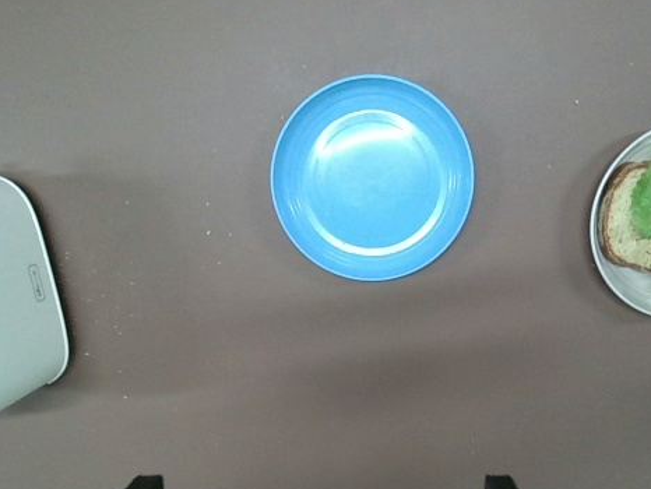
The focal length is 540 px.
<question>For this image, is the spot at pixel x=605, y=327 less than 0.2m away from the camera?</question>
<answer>no</answer>
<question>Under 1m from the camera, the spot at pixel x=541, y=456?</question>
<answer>yes</answer>
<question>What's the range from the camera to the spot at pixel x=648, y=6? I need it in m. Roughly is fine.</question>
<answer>about 0.51m</answer>
